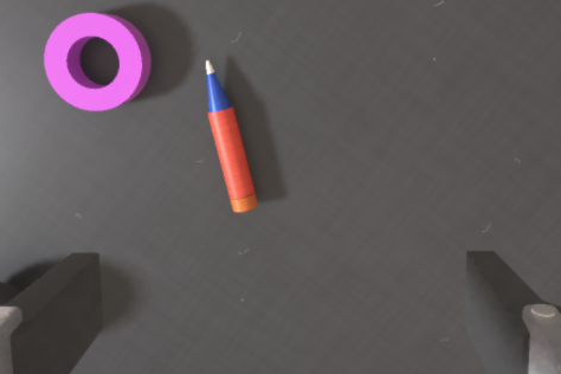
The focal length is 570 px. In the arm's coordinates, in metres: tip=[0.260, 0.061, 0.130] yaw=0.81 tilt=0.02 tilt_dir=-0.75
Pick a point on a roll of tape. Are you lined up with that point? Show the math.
Roll of tape: at (72, 73)
Where the gripper would land: (302, 137)
Offset right in the image ≈ -0.140 m
Offset up in the image ≈ 0.044 m
Image right, in the arm's axes = (cos(yaw), sin(yaw)) = (cos(0.81), sin(0.81)) = (0.689, 0.724)
Image up, in the arm's axes = (-sin(yaw), cos(yaw)) = (-0.724, 0.689)
Move = offset right * image right + offset up * image up = -0.140 * (0.689, 0.724) + 0.044 * (-0.724, 0.689) = (-0.128, -0.071) m
Target = tip + move = (0.260, 0.061) + (-0.128, -0.071) = (0.132, -0.010) m
Length of the move = sqrt((-0.128)^2 + (-0.071)^2) = 0.146 m
Lined up (within 0.02 m)? 0.146 >= 0.02, so no
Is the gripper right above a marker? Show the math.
Marker: at (230, 146)
Where the gripper would land: (302, 137)
Offset right in the image ≈ -0.045 m
Offset up in the image ≈ -0.002 m
Image right, in the arm's axes = (cos(yaw), sin(yaw)) = (cos(0.81), sin(0.81)) = (0.689, 0.724)
Image up, in the arm's axes = (-sin(yaw), cos(yaw)) = (-0.724, 0.689)
Move = offset right * image right + offset up * image up = -0.045 * (0.689, 0.724) + (-0.002) * (-0.724, 0.689) = (-0.030, -0.034) m
Target = tip + move = (0.260, 0.061) + (-0.030, -0.034) = (0.230, 0.027) m
Length of the move = sqrt((-0.030)^2 + (-0.034)^2) = 0.045 m
Lined up (within 0.02 m)? 0.045 >= 0.02, so no
